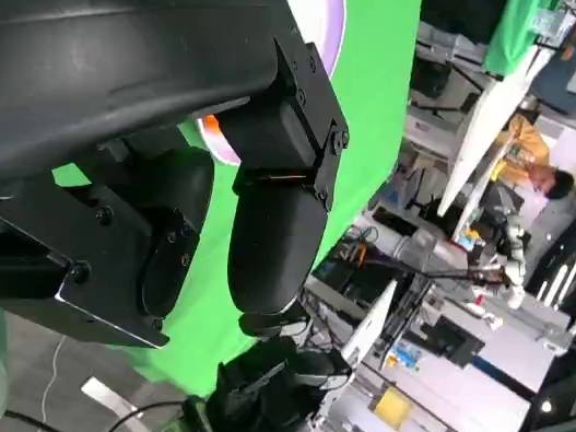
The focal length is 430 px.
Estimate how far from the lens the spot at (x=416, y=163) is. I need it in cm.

319.7

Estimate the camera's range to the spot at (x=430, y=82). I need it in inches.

106.3

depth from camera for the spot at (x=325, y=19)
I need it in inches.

16.5

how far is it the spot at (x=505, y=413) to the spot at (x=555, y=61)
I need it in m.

2.700

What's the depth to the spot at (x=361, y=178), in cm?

77.8

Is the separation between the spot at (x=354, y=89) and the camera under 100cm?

Yes

